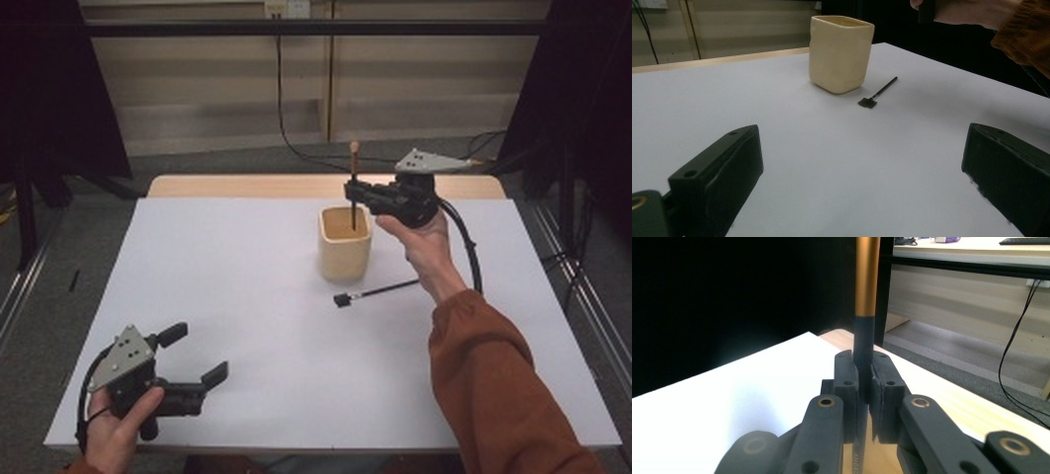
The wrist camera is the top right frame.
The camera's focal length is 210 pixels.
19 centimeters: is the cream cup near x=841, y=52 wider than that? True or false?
false
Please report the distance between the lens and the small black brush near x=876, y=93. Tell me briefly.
The camera is separated from the small black brush near x=876, y=93 by 38.1 centimeters.
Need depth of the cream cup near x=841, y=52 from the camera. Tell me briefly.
In this image, the depth of the cream cup near x=841, y=52 is roughly 31.8 centimeters.
